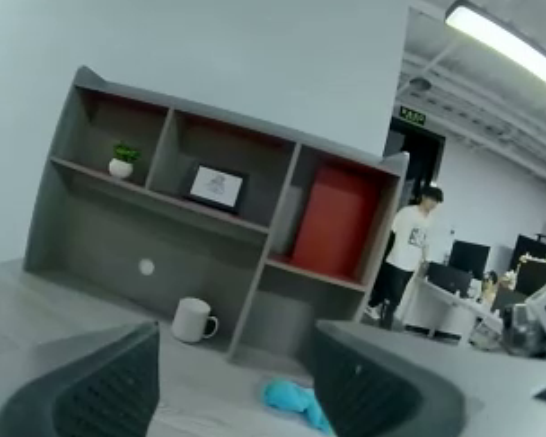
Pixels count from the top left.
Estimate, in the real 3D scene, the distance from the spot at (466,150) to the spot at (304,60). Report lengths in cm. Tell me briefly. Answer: Somewhere around 391.1 centimeters.
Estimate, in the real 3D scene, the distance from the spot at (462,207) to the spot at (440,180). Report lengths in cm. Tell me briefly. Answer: Somewhere around 52.6 centimeters.
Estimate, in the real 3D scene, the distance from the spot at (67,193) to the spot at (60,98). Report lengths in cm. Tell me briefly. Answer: Somewhere around 35.4 centimeters.
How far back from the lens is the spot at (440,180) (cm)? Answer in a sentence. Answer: That's 348.8 centimeters.
